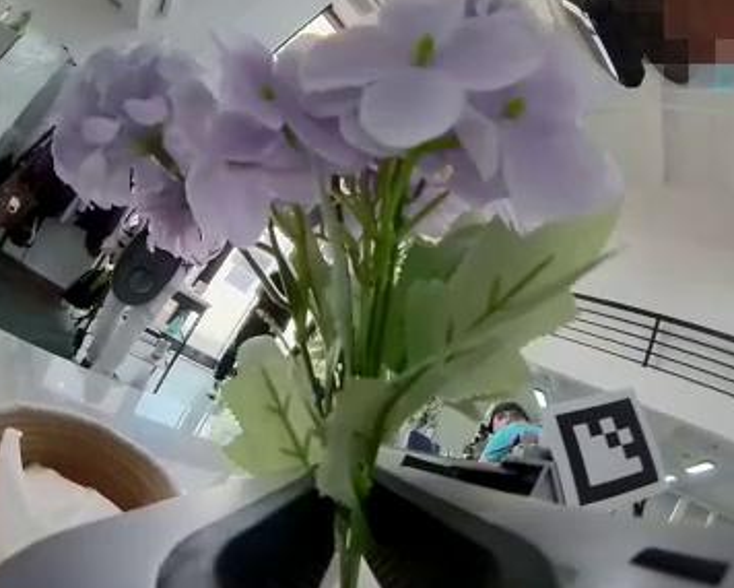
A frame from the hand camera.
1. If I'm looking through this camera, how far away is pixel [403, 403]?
around 0.085 m
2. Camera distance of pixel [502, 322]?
around 0.087 m
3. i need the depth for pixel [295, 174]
around 0.089 m
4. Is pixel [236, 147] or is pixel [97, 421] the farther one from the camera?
pixel [97, 421]
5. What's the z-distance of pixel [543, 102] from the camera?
around 0.070 m
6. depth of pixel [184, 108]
around 0.079 m
